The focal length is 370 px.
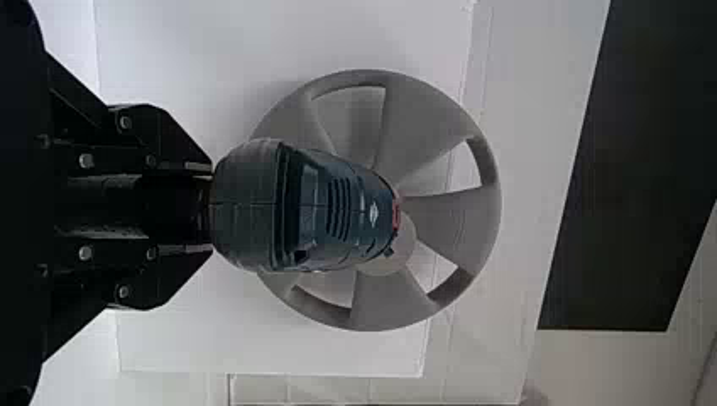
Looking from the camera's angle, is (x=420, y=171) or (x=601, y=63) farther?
(x=601, y=63)

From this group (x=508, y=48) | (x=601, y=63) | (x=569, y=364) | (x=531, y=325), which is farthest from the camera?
(x=569, y=364)

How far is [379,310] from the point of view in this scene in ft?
1.331

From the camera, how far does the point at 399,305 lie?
1.328 feet

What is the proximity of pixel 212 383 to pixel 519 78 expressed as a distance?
117.6 cm

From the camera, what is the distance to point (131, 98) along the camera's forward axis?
15.60 inches

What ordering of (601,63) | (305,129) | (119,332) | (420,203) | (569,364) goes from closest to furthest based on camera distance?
(305,129) < (420,203) < (119,332) < (601,63) < (569,364)

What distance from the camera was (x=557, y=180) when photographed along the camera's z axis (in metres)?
1.104

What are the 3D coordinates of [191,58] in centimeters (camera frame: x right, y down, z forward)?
(-18.0, -15.9, 39.3)

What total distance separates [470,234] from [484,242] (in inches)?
0.70

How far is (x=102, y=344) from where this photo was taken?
1.408 ft

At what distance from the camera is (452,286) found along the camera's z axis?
416 millimetres

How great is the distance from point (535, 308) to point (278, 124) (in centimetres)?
114.5

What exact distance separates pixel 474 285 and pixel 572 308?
1.511ft

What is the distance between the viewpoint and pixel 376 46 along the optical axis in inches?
16.00

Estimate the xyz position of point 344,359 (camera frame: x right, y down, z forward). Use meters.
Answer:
(-0.018, 0.208, 0.492)

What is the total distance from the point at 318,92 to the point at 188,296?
0.973 feet

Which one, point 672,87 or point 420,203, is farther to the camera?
point 672,87

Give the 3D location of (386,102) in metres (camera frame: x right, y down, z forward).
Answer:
(0.029, -0.103, 0.364)

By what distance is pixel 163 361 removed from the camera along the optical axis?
47.1cm

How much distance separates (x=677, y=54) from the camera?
3.565 feet

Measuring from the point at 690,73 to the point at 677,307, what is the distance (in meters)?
0.842

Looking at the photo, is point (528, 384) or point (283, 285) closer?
point (283, 285)
